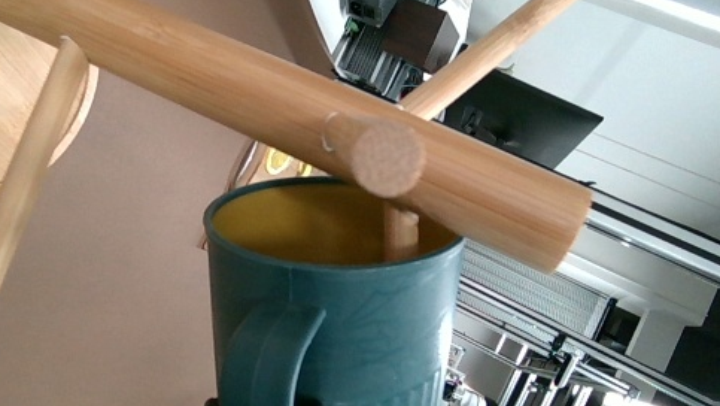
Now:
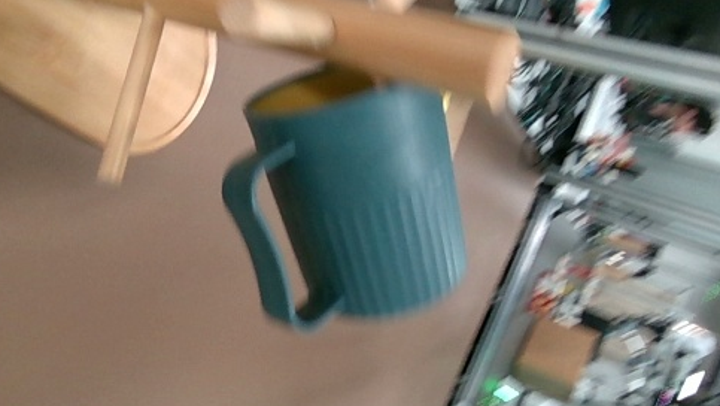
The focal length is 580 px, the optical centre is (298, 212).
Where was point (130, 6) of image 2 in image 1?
[38, 32]
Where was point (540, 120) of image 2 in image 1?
hidden
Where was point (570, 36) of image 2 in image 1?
hidden
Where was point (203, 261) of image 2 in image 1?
[32, 328]
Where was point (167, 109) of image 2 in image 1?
hidden
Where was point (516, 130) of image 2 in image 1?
hidden
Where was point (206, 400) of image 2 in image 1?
out of view
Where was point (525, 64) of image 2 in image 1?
hidden
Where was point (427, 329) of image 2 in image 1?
hidden
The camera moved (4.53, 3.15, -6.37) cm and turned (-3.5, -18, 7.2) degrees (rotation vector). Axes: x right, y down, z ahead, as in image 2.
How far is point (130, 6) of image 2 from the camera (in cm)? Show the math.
Match in image 1: (38, 32)
Lens distortion: small
With the camera's turn undone = (38, 32) rotated by (3.5, 18, -7.2) degrees = (212, 31)
Parallax in x = 212 - 130 = 82 px
Pixels from centre = 212 - 298 = -86 px
Depth = (focal length × move right - pixels from centre × move ahead) / parallax = (580 × 4.53 - (-86) × (-6.37)) / 82 = (2627.4 - 547.82) / 82 = 2079.58 / 82 = 25.4 cm
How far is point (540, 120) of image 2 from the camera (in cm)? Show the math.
Match in image 1: hidden, so can't triangulate
Depth by eye ≈ 152.9 cm
